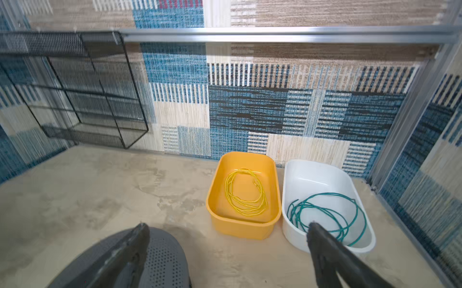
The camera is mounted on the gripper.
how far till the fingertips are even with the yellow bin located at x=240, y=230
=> 159 mm
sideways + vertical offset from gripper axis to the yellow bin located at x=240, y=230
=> 27 mm to the right and 214 mm down
